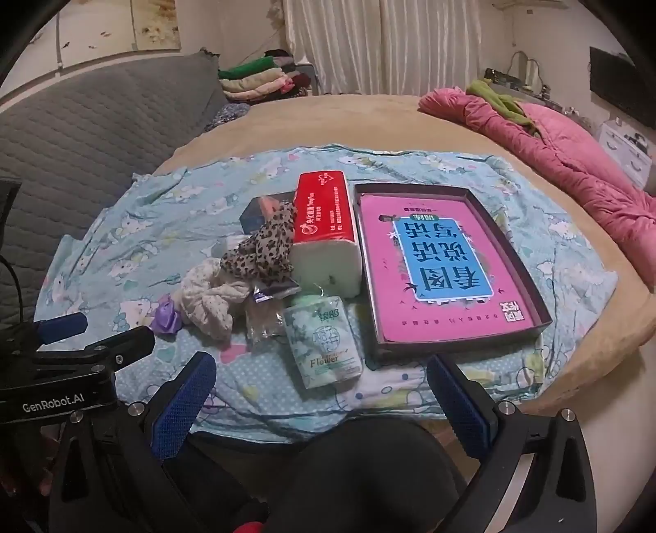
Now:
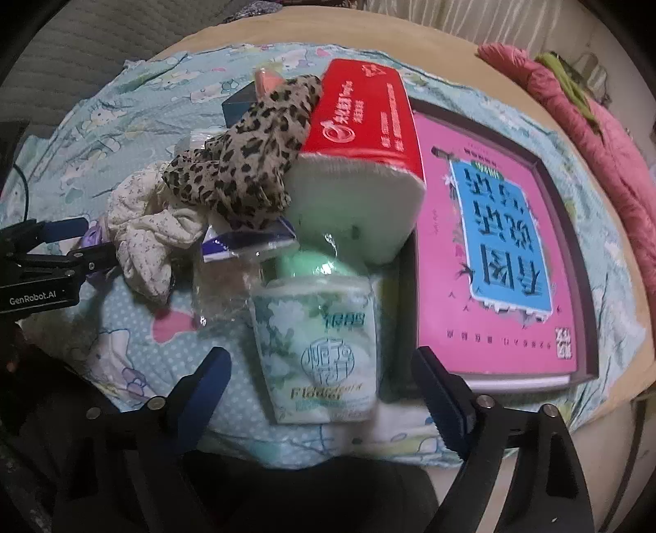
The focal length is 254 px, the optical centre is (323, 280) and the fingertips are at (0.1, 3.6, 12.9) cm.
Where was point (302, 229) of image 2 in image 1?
[303, 282]
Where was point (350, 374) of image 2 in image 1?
[339, 344]
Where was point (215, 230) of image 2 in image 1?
[258, 288]
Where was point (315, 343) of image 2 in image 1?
[317, 329]
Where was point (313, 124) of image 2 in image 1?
[296, 228]
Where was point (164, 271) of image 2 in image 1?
[228, 316]
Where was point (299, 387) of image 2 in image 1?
[314, 358]
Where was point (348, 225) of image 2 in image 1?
[326, 276]
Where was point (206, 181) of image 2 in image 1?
[248, 265]
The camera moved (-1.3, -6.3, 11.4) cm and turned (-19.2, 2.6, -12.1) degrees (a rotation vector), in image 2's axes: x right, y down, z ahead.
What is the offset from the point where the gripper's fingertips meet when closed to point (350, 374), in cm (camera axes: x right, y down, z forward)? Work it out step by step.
Match in image 1: (339, 344)
Lens distortion: small
Corrected for the turn = (339, 344) rotated by (19.2, -2.6, 12.1) degrees = (323, 259)
Parallax in y = 259 - 374 = -115 px
Pixels from centre = 259 - 280 = -21 px
Depth = (focal length × move down - pixels from centre × move ahead) / parallax = (254 × (-6.3) - (-21) × 11.4) / (-115) = (-1600.2 - (-239.4)) / (-115) = -1360.8 / (-115) = 11.8 cm
Right of the camera ≈ 1.3 cm
Down from the camera ≈ 4.6 cm
Offset = (right, down, depth) - fingertips = (1.3, 4.6, 11.8) - (0.1, 3.6, 12.9) = (1.2, 1.0, -1.1) cm
Between the fingers? yes
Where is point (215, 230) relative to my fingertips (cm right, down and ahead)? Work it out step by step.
Match in image 1: (258, 288)
Lens distortion: too large to triangulate
Estimated depth ≈ 11.5 cm
Right of the camera ≈ -5.3 cm
Down from the camera ≈ -2.5 cm
Offset = (right, down, depth) - fingertips = (-5.3, -2.5, 11.5) - (0.1, 3.6, 12.9) = (-5.4, -6.1, -1.4) cm
Between the fingers? no
